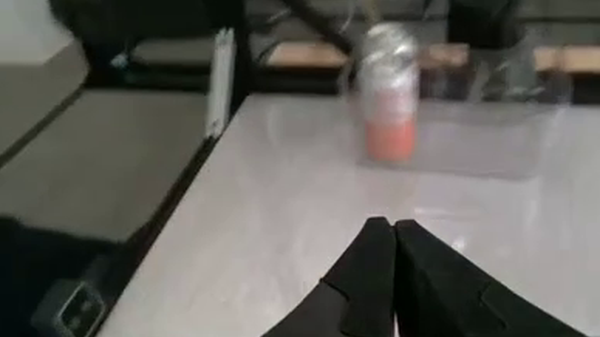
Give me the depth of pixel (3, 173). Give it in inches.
I'd say 71.5 in.
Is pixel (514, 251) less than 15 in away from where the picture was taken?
No.
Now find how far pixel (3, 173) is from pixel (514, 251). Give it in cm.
180.8 cm
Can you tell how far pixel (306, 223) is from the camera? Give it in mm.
552 mm.
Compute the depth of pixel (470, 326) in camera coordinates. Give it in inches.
Close to 2.4 in.
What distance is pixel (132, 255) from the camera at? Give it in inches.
I'd estimate 21.5 in.
